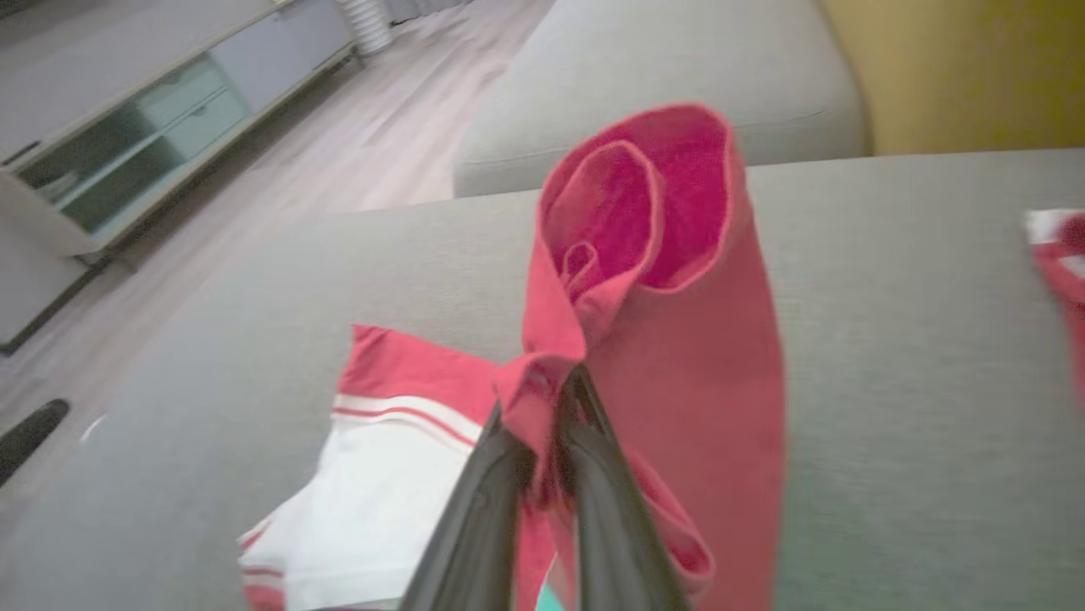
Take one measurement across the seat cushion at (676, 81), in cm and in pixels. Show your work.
Real size ≈ 51.3 cm
Opposite edges: (483, 101), (844, 64)
Size in the image = √((844 − 483)² + (101 − 64)²) = 363 px
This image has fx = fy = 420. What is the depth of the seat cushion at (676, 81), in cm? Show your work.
Distance from the camera = focal length × real size ÷ size in the image = 420 × 51.3 ÷ 363 = 59.4 cm
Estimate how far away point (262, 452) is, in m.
0.31
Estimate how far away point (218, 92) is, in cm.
195.5
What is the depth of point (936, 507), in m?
0.17
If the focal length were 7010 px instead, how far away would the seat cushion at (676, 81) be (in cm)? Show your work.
Distance from the camera = focal length × real size ÷ size in the image = 7010 × 51.3 ÷ 363 = 990.7 cm
